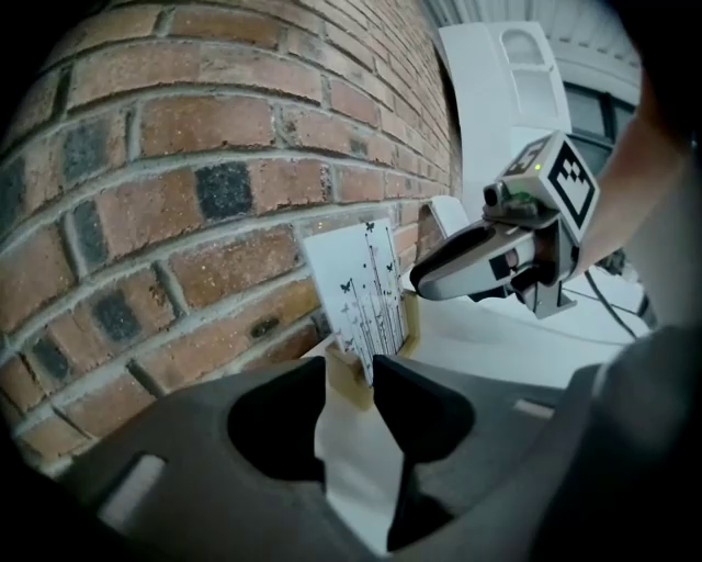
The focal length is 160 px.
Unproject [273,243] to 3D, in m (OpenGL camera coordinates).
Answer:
(-0.072, 0.033, -0.145)

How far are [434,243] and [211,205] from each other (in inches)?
26.84

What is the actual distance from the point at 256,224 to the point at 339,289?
9.4 cm

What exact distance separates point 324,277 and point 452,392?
0.269 ft

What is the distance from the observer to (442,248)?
165 mm

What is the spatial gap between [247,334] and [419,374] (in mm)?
152

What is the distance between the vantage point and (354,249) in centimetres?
11.3

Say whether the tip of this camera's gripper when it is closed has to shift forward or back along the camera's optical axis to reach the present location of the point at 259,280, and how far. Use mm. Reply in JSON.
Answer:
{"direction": "forward", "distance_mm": 32}

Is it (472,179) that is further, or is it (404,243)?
(472,179)

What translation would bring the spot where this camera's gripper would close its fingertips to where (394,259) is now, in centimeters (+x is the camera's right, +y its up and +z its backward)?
(3.2, 7.1, -3.8)

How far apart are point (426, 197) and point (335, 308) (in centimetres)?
48.7

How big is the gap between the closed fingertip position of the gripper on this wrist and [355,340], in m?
0.010

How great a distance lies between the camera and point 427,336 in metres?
0.185

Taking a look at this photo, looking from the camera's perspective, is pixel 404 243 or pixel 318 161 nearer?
pixel 318 161

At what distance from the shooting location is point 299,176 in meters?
0.146

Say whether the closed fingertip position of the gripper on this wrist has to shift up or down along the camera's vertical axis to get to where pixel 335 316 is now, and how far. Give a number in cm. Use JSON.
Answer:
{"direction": "up", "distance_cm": 3.0}

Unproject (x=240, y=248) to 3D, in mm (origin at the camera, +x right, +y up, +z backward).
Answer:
(-91, 25, -123)

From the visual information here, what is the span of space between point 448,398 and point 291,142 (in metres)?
0.210

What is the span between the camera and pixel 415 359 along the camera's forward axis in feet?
0.520

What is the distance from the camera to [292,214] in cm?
15.2

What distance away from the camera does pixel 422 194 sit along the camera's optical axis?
417 millimetres

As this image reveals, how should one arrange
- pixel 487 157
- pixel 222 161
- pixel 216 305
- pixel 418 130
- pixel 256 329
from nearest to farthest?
pixel 222 161
pixel 216 305
pixel 256 329
pixel 418 130
pixel 487 157

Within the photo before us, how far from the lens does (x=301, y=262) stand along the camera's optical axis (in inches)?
6.87

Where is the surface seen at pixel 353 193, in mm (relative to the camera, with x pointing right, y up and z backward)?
(4, 115, -210)

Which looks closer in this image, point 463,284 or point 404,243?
point 463,284

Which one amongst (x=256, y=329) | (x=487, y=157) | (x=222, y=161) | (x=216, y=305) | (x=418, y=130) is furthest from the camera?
(x=487, y=157)

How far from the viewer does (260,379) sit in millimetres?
60
